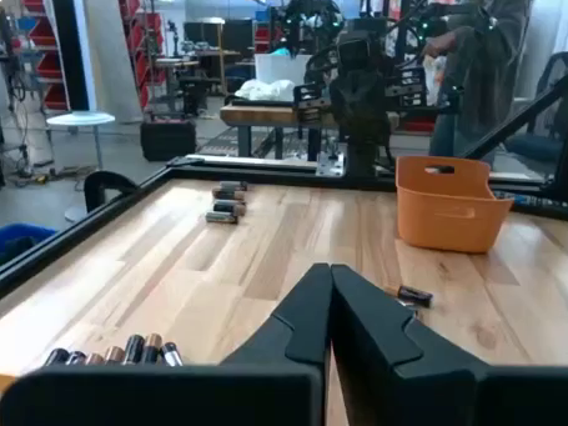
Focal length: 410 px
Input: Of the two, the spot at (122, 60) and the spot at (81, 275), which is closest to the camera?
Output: The spot at (81, 275).
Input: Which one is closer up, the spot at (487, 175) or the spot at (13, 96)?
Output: The spot at (487, 175).
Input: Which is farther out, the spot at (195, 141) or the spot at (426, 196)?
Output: The spot at (195, 141).
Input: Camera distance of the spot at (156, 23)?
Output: 4.44 m.
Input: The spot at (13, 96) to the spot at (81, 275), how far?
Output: 3.99 m.
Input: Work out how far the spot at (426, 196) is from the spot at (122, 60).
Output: 4.24 m.
